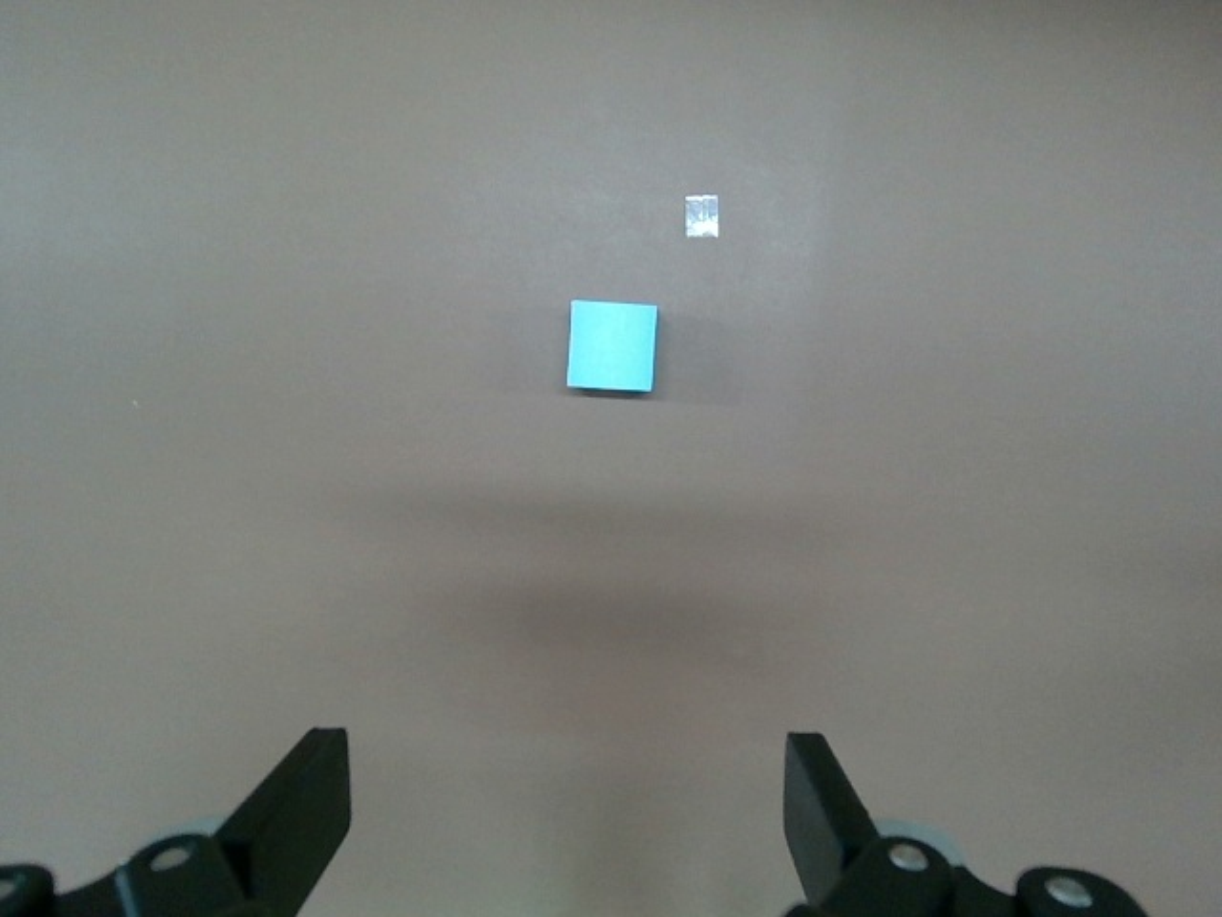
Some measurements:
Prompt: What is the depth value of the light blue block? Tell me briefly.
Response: 53.2 cm, roughly.

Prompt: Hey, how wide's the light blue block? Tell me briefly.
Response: 6.3 cm or so.

